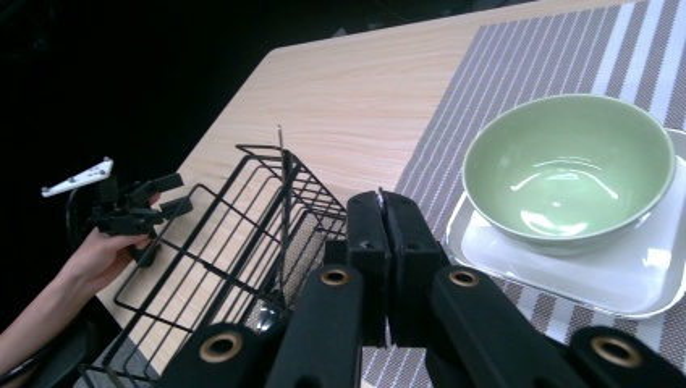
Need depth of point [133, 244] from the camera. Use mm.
That's 512 millimeters.
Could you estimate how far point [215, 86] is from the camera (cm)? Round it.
That's 134 centimeters.
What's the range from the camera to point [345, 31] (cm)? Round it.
Depth: 177 centimeters.
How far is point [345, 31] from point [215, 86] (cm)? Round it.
Looks like 78 centimeters.
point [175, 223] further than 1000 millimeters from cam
no
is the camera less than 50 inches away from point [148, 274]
yes
